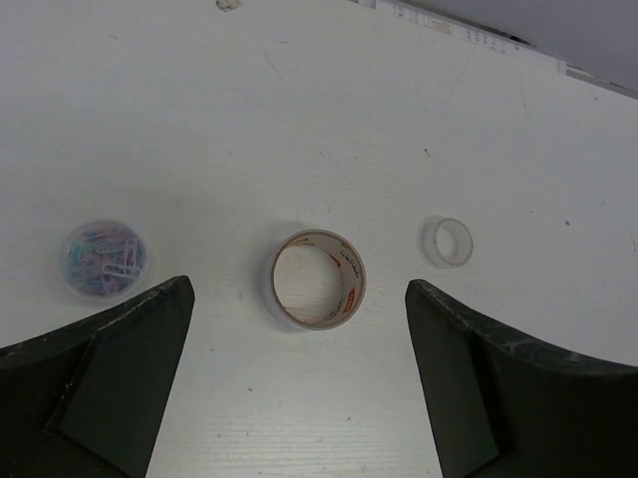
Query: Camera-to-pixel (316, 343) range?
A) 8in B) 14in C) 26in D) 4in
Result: B)
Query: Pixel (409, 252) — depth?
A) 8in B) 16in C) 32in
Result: B)
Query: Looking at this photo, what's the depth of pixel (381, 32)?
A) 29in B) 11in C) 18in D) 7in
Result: C)
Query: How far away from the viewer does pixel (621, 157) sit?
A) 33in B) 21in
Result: B)
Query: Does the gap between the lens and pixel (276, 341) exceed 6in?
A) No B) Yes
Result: B)
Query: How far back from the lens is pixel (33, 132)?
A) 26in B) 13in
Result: B)
